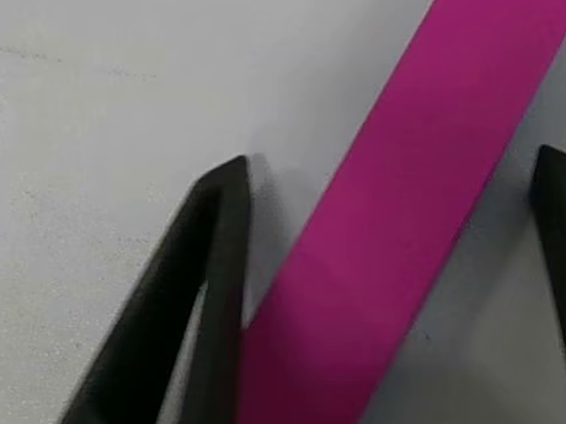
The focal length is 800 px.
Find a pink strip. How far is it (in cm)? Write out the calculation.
Location: (358, 270)
Endpoints: (339, 170), (458, 235)
Size in pixels = √((458 − 339)² + (235 − 170)²) = 136 px
True size ≈ 1.9 cm
Distance = focal length × true size / size in pixels = 800 × 1.9 / 136 = 11.2 cm
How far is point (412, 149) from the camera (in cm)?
11.6
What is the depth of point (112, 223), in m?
0.130
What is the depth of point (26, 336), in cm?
12.7
